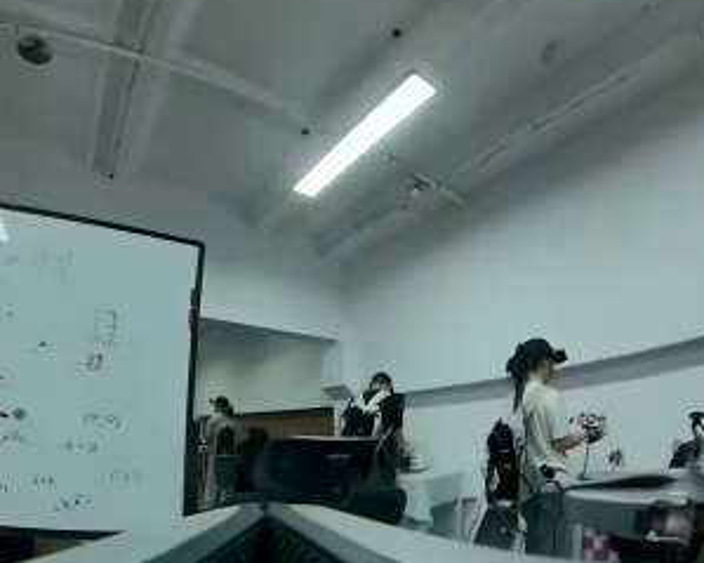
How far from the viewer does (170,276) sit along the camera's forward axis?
3.181 feet

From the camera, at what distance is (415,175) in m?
2.865

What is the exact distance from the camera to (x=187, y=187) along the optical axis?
330.3cm

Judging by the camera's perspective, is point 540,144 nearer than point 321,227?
Yes

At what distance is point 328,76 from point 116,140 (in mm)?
1750

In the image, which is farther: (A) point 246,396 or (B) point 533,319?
(A) point 246,396

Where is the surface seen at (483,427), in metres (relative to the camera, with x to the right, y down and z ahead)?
(1.102, 1.131, 2.757)

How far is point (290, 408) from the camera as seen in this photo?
170.84 inches

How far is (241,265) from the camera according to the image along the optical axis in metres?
3.431

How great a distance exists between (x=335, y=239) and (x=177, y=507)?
3.409 m

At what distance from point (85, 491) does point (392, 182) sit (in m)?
3.304

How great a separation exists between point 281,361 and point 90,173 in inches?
129.06

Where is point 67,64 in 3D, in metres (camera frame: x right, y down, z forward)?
(-1.911, -1.690, 1.888)

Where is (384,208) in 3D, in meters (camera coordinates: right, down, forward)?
(0.315, -0.682, 3.428)

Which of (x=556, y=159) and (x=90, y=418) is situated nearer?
(x=90, y=418)

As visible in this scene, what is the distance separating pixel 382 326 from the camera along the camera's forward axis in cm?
371.7

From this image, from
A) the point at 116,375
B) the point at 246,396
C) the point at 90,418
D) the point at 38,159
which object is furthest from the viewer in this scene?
the point at 246,396

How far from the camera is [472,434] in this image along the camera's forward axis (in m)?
2.807

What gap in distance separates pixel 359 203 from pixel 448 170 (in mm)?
1002

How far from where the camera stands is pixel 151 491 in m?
0.715

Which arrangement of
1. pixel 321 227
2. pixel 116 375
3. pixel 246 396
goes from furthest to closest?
1. pixel 246 396
2. pixel 321 227
3. pixel 116 375

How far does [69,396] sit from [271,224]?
307.8 cm

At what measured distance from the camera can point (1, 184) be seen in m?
2.068
